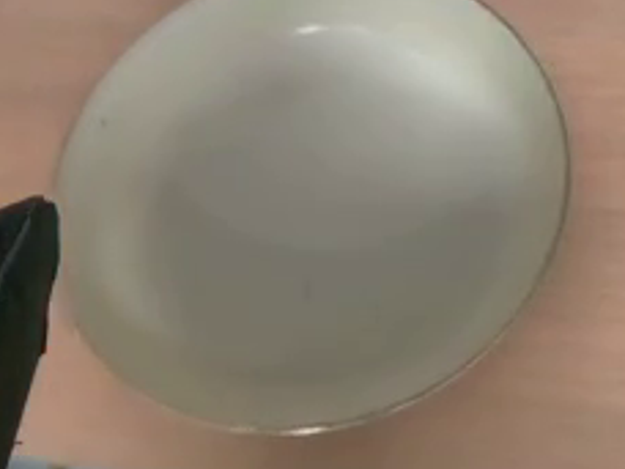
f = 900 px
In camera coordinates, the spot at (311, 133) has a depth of 27.7 centimeters.
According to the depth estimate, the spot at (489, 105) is 25.7 centimeters from the camera.
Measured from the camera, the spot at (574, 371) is 22.7 centimeters away.
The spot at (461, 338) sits 22.5 centimeters from the camera.
